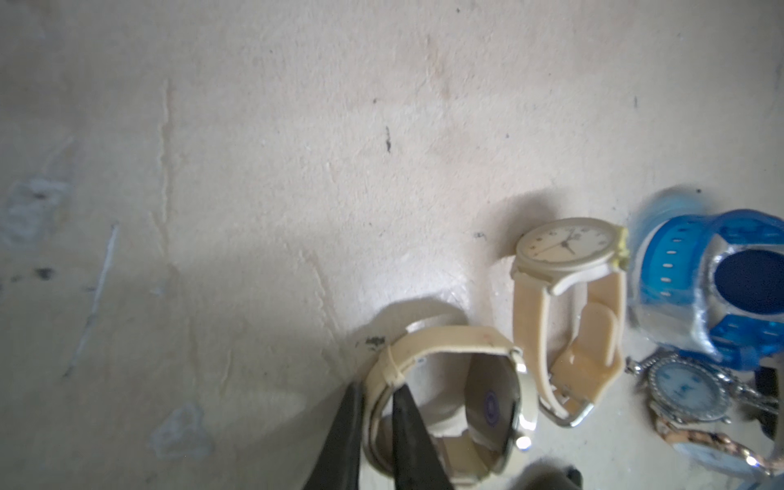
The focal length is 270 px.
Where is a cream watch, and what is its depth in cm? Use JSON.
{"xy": [573, 250], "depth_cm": 9.0}
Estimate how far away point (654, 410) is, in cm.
13.1
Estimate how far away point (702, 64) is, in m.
0.133
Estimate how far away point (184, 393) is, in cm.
8.0
